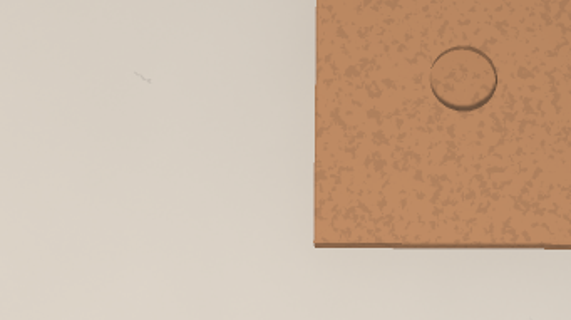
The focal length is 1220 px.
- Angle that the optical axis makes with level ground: 78°
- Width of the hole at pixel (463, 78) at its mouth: 0.6 inches
